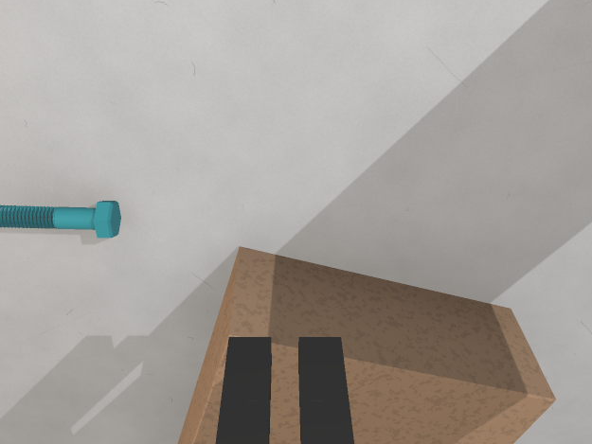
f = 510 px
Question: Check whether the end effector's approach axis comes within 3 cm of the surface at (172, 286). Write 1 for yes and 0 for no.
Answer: 0

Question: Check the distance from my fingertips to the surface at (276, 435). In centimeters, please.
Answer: 11.0 cm

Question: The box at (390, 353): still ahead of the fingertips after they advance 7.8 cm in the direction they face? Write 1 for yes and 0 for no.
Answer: 0

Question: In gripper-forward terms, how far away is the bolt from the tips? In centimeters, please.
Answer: 8.1 cm

